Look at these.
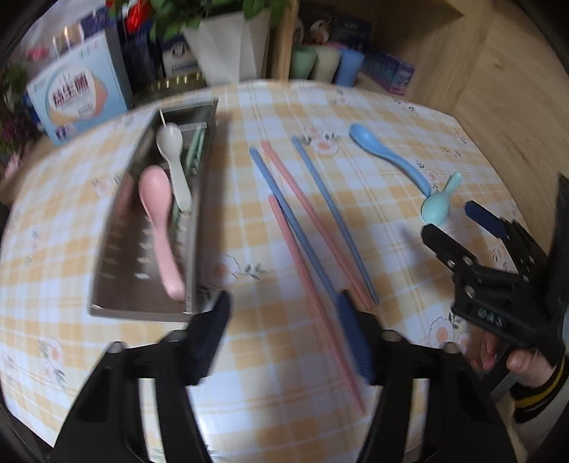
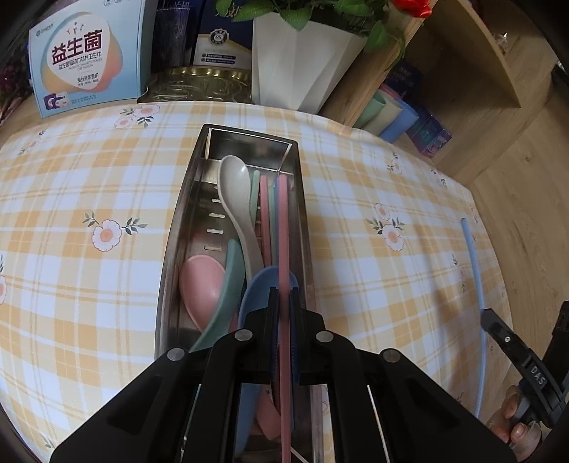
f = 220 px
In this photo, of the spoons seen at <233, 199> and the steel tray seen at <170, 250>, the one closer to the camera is the steel tray.
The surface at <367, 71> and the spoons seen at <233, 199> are 11.0 in apart.
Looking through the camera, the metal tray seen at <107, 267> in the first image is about 5.6 in away.
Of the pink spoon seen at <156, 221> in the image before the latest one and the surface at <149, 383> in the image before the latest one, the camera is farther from the pink spoon seen at <156, 221> in the image before the latest one.
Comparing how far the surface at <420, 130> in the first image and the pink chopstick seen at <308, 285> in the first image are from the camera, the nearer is the pink chopstick seen at <308, 285> in the first image.
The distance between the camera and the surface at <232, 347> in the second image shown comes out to 2.8 in.
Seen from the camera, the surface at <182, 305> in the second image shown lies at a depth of 5.3 in.
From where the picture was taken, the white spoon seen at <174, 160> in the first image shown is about 8.6 in away.
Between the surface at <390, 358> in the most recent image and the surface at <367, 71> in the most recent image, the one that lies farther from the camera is the surface at <367, 71> in the most recent image.
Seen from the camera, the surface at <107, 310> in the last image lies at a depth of 4.6 in.
